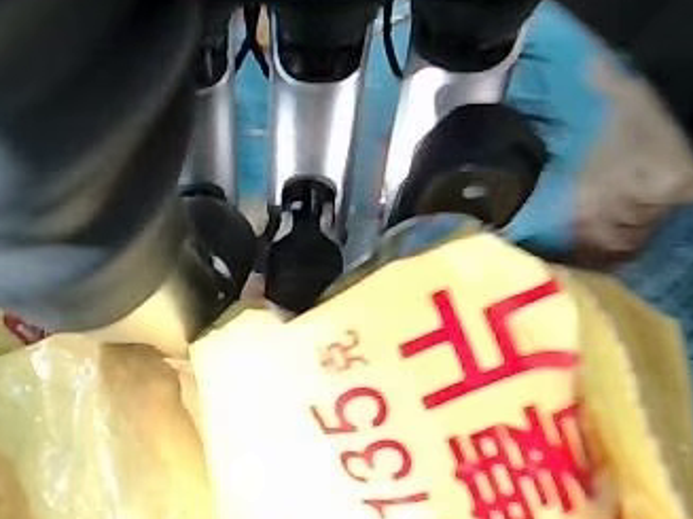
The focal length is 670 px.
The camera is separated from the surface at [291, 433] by 7.5 cm.
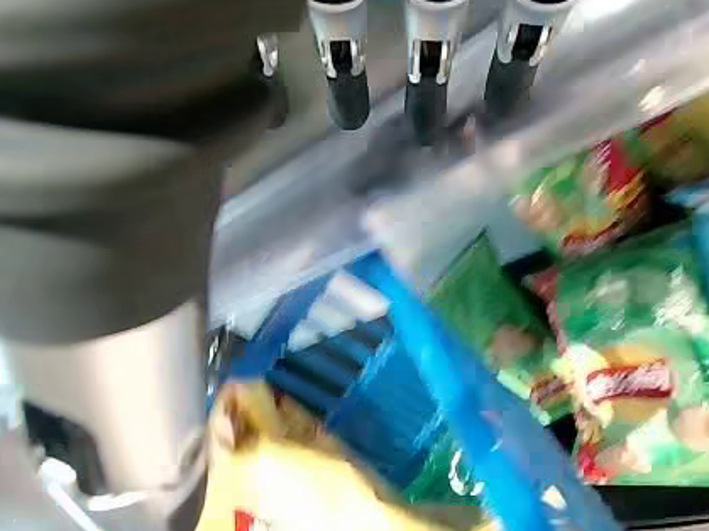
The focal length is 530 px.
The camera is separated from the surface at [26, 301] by 6.7 cm.
